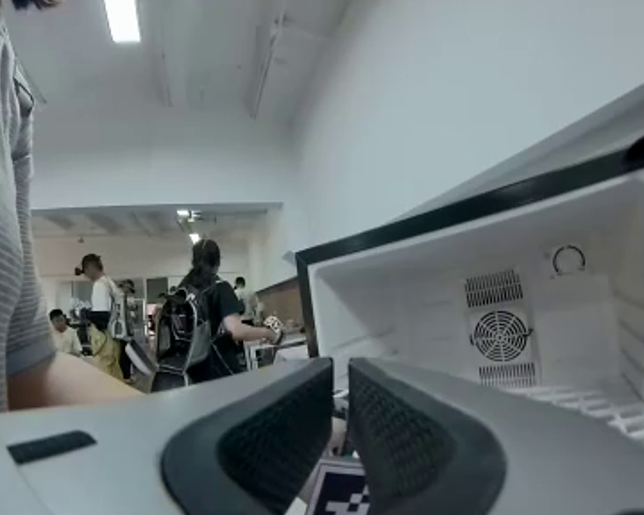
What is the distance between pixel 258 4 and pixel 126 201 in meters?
2.108

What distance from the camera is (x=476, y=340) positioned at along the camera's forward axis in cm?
40.6

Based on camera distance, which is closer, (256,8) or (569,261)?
(569,261)

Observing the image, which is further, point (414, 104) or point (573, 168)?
point (414, 104)

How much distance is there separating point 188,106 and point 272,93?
100.3cm

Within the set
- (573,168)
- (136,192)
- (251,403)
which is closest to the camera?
(251,403)

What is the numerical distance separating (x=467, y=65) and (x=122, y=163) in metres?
2.956

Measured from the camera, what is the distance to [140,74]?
2.074m

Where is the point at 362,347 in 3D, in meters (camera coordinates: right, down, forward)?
(0.061, 0.140, 0.407)

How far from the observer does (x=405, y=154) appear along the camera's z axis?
125.0 cm

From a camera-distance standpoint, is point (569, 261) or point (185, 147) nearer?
point (569, 261)

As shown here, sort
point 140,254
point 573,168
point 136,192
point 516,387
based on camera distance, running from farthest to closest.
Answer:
1. point 140,254
2. point 136,192
3. point 516,387
4. point 573,168

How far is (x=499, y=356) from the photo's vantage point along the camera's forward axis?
1.247ft

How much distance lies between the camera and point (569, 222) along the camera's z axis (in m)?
0.240

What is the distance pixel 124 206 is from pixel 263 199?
1.408m

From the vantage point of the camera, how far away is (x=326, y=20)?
1.632 metres

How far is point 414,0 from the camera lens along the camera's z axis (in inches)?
36.74

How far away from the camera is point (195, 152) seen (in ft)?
8.460

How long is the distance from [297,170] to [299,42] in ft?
4.359

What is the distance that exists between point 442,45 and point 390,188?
744 mm

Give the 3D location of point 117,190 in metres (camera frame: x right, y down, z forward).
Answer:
(-1.990, -0.610, 2.216)

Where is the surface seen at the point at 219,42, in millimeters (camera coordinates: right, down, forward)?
(-942, -1899, 1898)

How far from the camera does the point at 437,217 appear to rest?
0.253 metres
